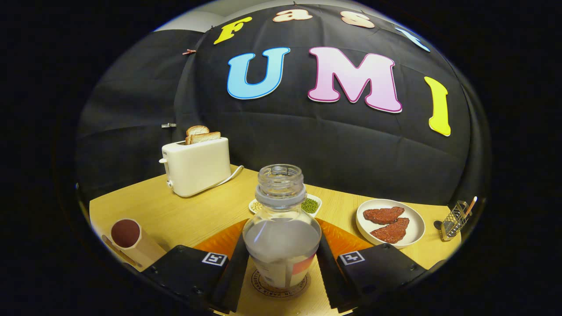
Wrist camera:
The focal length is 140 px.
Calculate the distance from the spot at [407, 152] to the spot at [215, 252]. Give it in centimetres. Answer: Approximately 58.2 centimetres
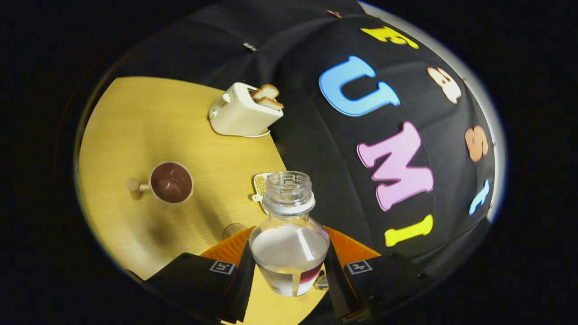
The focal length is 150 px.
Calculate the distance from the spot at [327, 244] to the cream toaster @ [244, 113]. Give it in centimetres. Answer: Approximately 39.7 centimetres
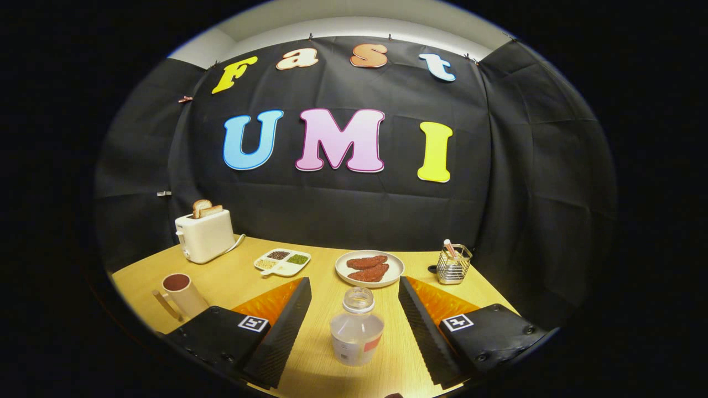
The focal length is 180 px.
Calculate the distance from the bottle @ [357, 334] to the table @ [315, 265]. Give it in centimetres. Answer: Approximately 40.1 centimetres
